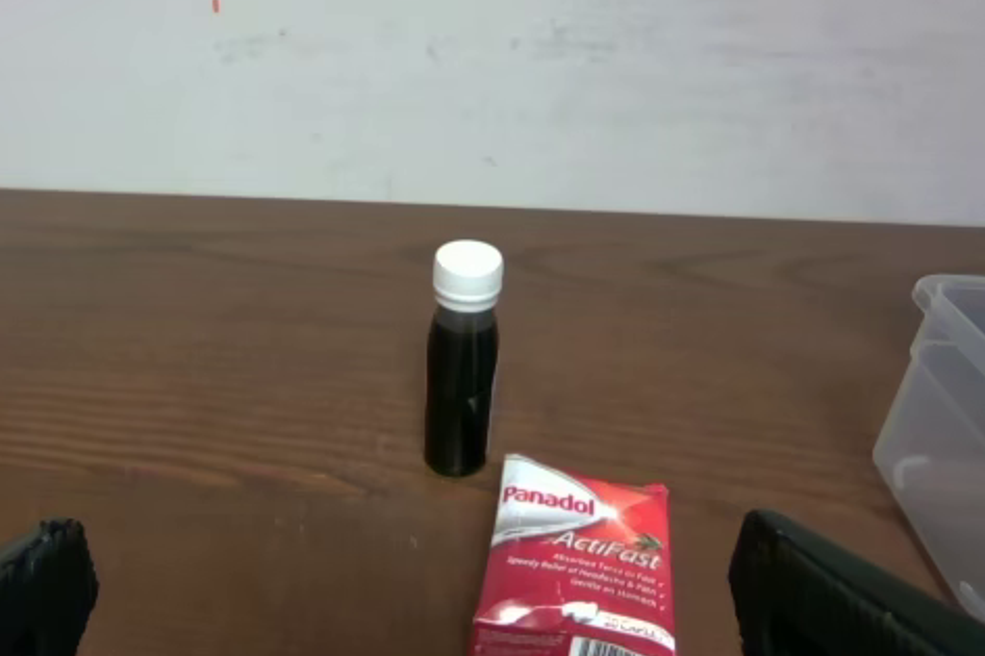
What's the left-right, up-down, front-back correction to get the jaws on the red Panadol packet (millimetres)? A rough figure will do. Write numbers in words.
Sixty-two millimetres right, one hundred twenty-six millimetres down, ninety-one millimetres forward.

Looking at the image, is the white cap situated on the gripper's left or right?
Right.

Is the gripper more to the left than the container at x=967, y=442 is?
Yes.

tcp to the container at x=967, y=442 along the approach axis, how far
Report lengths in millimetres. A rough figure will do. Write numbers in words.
One hundred fifty-four millimetres.

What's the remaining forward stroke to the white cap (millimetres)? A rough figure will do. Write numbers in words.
One hundred ninety-four millimetres.

